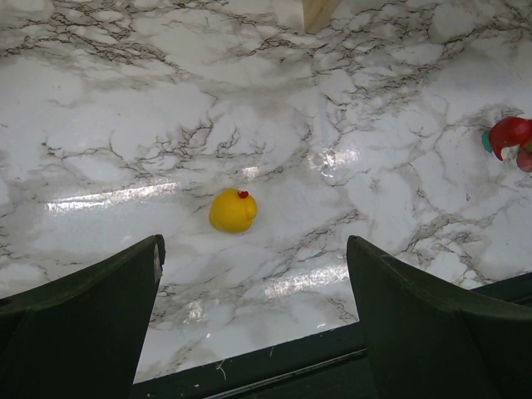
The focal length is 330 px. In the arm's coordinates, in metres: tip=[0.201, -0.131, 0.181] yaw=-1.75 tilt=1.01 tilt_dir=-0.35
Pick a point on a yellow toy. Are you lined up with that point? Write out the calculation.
Yellow toy: at (233, 209)
Going straight down, the gripper lands at: (213, 242)
Gap right in the image ≈ 0.010 m
Gap up in the image ≈ 0.027 m
Image right, in the arm's axes = (cos(yaw), sin(yaw)) = (cos(-1.75), sin(-1.75)) = (-0.178, -0.984)
Image up, in the arm's axes = (-sin(yaw), cos(yaw)) = (0.984, -0.178)
Move = gap right × image right + gap up × image up = 0.010 × (-0.178, -0.984) + 0.027 × (0.984, -0.178) = (0.025, -0.015) m
New position = tip + move = (0.201, -0.131) + (0.025, -0.015) = (0.226, -0.146) m
Distance to move = √(0.025² + (-0.015)²) = 0.029 m
Lined up (within 0.02 m)? 0.029 ≥ 0.02, so no
